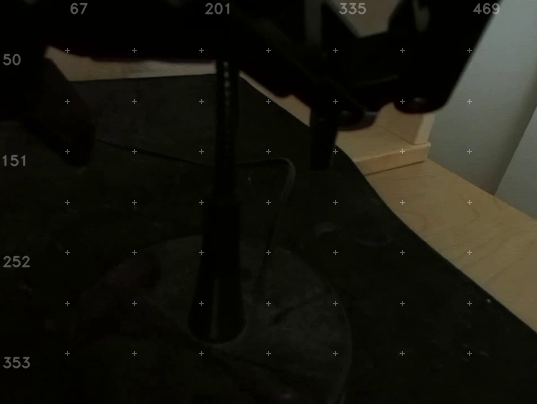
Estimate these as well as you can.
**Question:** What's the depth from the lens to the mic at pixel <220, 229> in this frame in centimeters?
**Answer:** Roughly 15.6 centimeters

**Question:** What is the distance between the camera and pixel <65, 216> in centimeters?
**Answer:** Roughly 23.7 centimeters

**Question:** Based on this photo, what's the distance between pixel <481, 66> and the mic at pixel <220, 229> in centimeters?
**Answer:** Roughly 68.2 centimeters

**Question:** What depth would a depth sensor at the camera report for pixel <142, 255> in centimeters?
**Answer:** Roughly 21.4 centimeters

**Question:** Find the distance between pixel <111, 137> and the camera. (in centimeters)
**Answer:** Roughly 32.6 centimeters

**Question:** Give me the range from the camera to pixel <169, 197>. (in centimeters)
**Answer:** Roughly 26.7 centimeters

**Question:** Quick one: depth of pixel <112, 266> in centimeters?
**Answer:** Roughly 20.8 centimeters

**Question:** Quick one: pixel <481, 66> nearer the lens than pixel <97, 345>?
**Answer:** No

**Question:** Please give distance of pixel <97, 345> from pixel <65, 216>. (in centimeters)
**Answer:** Roughly 9.9 centimeters

